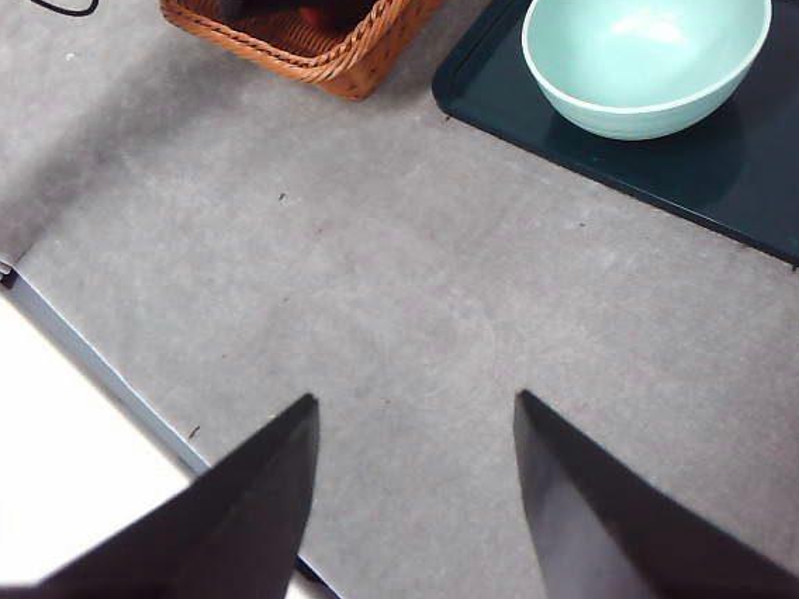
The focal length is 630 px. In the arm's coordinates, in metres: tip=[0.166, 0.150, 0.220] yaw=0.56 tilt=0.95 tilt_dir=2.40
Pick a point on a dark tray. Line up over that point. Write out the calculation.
Dark tray: at (760, 172)
Going straight down, the gripper lands at: (562, 542)
Error right in the picture: about 0.121 m
Error up in the picture: about 0.173 m
Picture right, in the arm's axes = (cos(yaw), sin(yaw)) = (cos(0.56), sin(0.56)) = (0.847, 0.531)
Picture up, in the arm's axes = (-sin(yaw), cos(yaw)) = (-0.531, 0.847)
Move = error right * picture right + error up * picture up = 0.121 * (0.847, 0.531) + 0.173 * (-0.531, 0.847) = (0.011, 0.211) m
Goal = tip + move = (0.166, 0.150) + (0.011, 0.211) = (0.177, 0.361) m
Distance to move = sqrt(0.011^2 + 0.211^2) = 0.211 m
Lined up already (within 0.02 m)? 0.211 >= 0.02, so no
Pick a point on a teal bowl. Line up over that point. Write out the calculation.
Teal bowl: at (647, 30)
Going straight down, the gripper lands at: (562, 542)
Error right in the picture: about 0.083 m
Error up in the picture: about 0.276 m
Picture right, in the arm's axes = (cos(yaw), sin(yaw)) = (cos(0.56), sin(0.56)) = (0.847, 0.531)
Picture up, in the arm's axes = (-sin(yaw), cos(yaw)) = (-0.531, 0.847)
Move = error right * picture right + error up * picture up = 0.083 * (0.847, 0.531) + 0.276 * (-0.531, 0.847) = (-0.076, 0.278) m
Goal = tip + move = (0.166, 0.150) + (-0.076, 0.278) = (0.090, 0.428) m
Distance to move = sqrt((-0.076)^2 + 0.278^2) = 0.288 m
Lined up already (within 0.02 m)? 0.288 >= 0.02, so no
